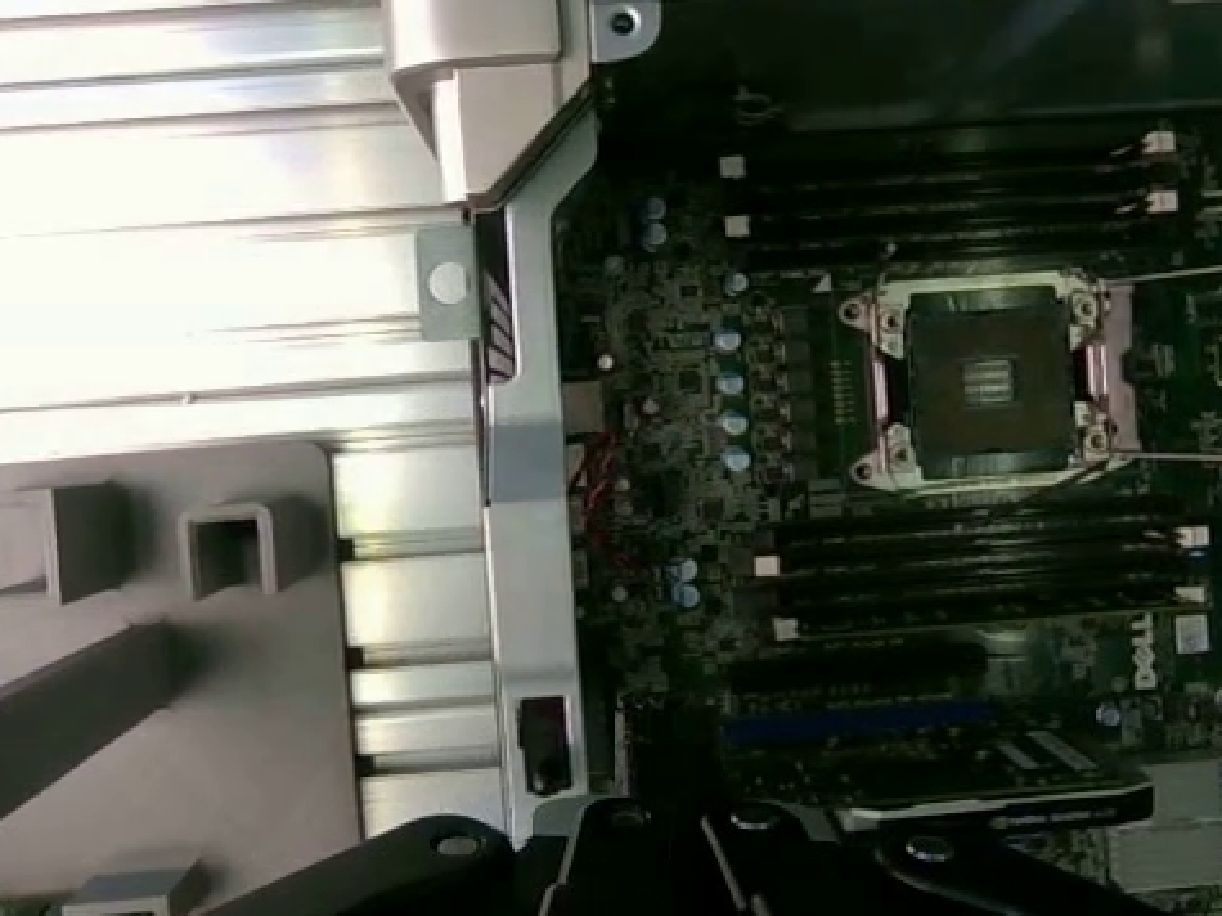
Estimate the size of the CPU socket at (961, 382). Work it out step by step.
True size ≈ 8.4 cm
Edge pixels: (874, 387), (1121, 374)
Apparent size = sqrt((1121 - 874)^2 + (387 - 374)^2) = 247 px
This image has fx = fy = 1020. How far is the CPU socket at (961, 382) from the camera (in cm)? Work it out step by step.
Distance from the camera = focal length * true size / apparent size = 1020 * 8.4 / 247 = 34.7 cm
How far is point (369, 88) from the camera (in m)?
0.372
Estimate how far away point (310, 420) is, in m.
0.371
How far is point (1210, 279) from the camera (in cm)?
36.2
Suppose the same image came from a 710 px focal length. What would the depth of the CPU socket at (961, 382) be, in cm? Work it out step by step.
Distance from the camera = focal length * true size / apparent size = 710 * 8.4 / 247 = 24.1 cm
